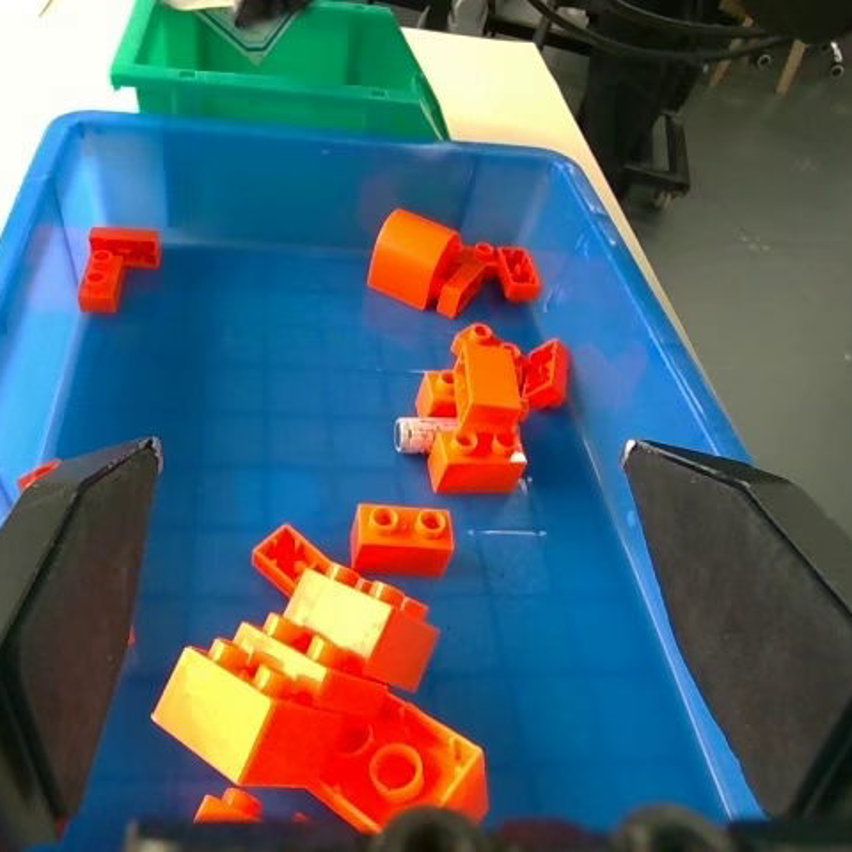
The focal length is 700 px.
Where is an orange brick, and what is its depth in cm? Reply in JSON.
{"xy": [394, 540], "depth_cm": 22.3}
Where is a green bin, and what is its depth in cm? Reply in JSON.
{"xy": [336, 66], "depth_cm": 41.6}
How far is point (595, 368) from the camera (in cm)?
27.5
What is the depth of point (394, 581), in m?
0.23
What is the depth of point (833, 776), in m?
0.06
